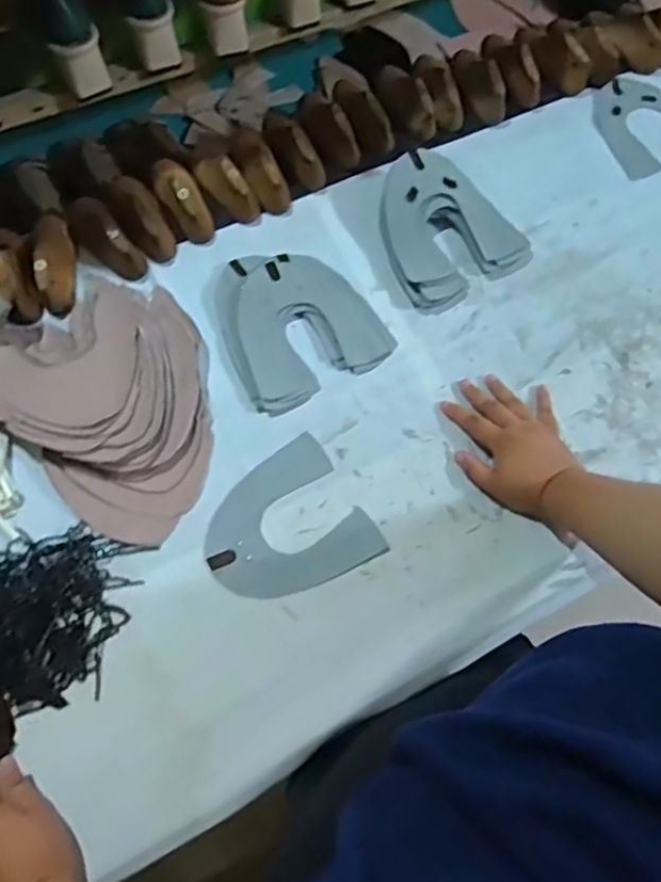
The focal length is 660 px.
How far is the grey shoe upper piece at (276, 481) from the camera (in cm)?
69.1
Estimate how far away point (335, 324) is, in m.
0.77
